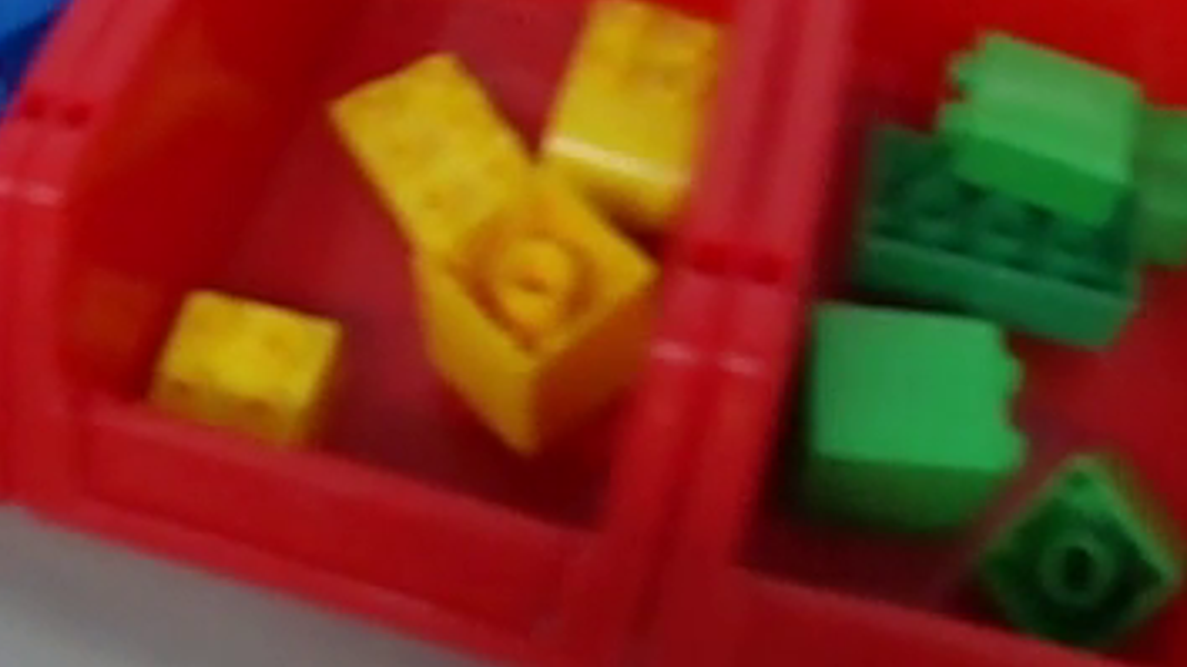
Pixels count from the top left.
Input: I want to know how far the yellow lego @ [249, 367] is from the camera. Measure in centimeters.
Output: 27.9 cm
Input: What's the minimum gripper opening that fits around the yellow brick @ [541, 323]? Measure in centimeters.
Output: 4.4 cm
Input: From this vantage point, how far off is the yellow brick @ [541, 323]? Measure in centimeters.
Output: 26.0 cm
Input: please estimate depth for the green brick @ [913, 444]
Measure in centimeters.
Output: 24.2 cm
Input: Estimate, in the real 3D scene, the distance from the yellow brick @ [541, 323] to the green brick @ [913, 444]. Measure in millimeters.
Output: 73 mm
